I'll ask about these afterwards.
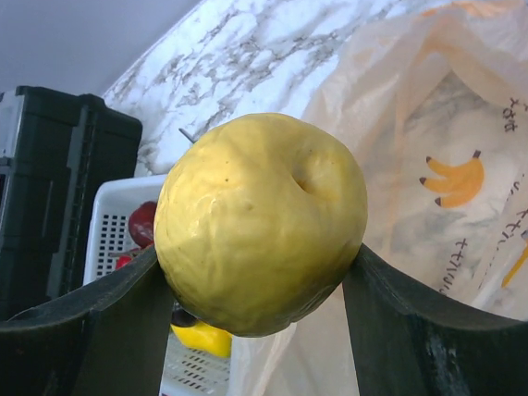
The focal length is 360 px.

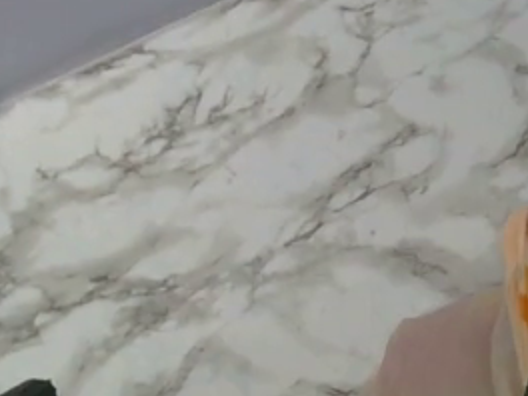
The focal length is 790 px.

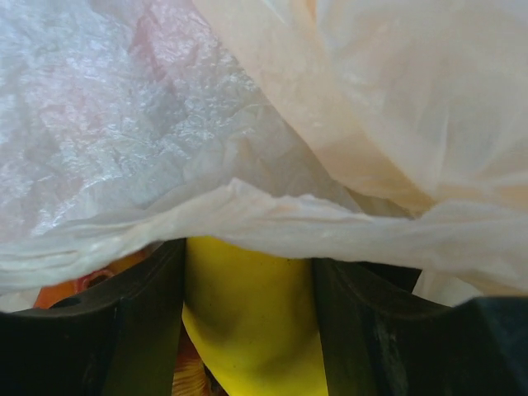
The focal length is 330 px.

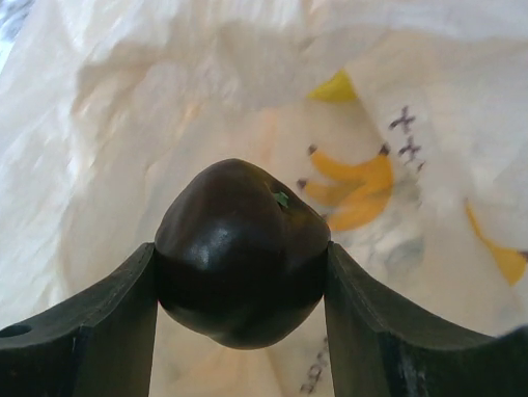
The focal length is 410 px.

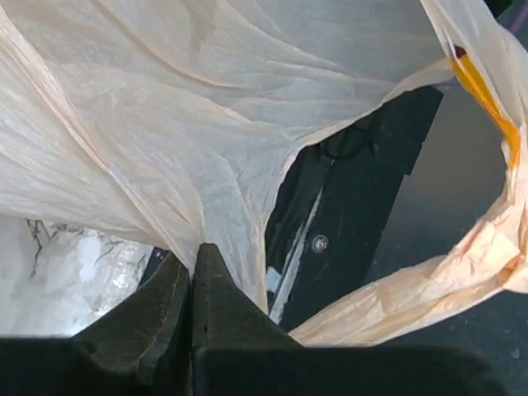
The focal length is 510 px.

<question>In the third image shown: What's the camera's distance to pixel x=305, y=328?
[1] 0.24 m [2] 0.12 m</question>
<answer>[2]</answer>
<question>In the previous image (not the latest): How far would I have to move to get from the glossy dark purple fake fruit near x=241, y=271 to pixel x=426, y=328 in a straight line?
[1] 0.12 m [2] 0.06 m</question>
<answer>[2]</answer>
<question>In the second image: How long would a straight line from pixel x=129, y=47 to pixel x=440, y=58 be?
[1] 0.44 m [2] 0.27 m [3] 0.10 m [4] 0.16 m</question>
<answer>[2]</answer>
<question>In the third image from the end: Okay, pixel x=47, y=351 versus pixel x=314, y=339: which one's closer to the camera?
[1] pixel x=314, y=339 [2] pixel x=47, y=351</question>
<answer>[2]</answer>
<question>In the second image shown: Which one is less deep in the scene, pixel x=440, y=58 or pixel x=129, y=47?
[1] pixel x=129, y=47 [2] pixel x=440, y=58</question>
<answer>[2]</answer>
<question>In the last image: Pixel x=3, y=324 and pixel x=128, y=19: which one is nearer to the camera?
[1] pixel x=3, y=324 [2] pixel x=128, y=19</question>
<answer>[2]</answer>
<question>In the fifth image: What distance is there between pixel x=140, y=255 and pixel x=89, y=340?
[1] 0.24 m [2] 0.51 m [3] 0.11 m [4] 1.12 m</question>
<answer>[1]</answer>
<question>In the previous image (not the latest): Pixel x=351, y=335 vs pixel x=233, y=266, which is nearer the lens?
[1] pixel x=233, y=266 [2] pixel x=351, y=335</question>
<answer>[2]</answer>
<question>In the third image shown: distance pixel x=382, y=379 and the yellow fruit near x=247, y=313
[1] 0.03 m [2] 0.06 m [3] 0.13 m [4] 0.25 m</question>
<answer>[2]</answer>
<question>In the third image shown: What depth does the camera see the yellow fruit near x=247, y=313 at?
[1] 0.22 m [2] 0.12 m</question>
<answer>[2]</answer>
